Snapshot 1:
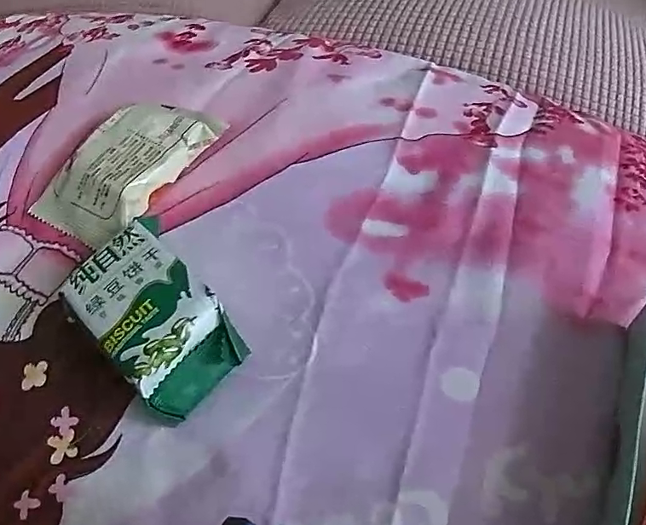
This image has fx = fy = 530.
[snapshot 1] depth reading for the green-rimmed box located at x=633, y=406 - 15 centimeters.
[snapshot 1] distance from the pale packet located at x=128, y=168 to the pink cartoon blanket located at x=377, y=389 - 15 centimeters.
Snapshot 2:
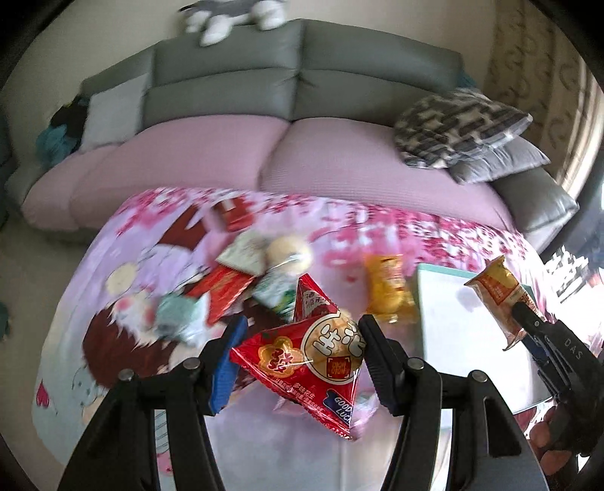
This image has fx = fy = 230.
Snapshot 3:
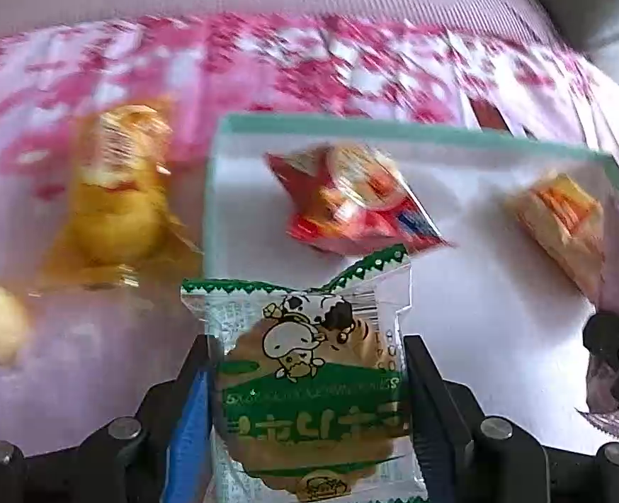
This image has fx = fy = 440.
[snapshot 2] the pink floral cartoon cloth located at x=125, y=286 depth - 27 centimeters.
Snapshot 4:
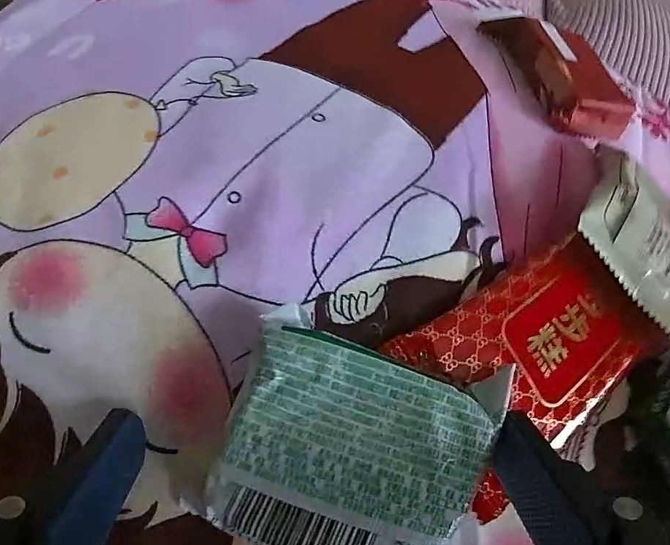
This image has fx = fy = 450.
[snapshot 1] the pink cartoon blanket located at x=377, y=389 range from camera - 18 centimeters.
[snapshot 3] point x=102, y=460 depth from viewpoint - 7 centimeters.
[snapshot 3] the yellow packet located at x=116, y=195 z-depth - 17 centimeters.
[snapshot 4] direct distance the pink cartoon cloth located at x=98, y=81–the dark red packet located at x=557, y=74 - 19 centimeters.
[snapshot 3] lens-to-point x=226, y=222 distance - 21 centimeters.
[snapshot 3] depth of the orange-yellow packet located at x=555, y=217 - 22 centimeters.
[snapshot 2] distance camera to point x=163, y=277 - 29 centimeters.
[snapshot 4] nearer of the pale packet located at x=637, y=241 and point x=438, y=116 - The pale packet located at x=637, y=241.
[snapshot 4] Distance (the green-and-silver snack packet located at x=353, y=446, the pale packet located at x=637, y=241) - 12 centimeters.
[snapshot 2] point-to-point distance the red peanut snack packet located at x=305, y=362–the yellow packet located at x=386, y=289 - 20 centimeters.
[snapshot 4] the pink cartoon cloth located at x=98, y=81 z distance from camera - 15 centimeters.
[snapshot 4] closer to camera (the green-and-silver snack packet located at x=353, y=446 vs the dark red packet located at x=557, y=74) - The green-and-silver snack packet.
